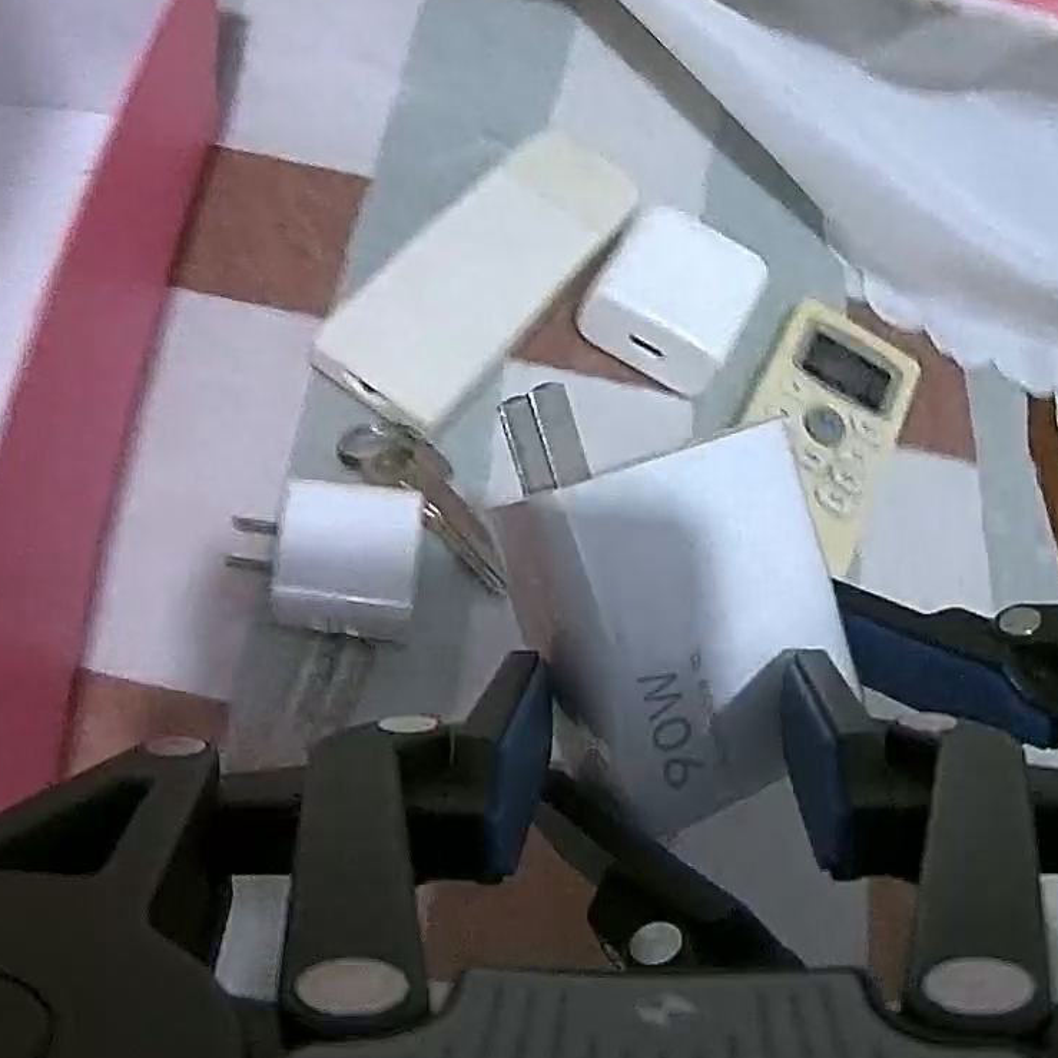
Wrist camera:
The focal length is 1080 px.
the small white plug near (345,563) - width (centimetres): 4
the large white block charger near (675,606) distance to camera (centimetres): 15
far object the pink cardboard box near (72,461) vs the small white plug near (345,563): small white plug
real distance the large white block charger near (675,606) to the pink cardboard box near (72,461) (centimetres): 17
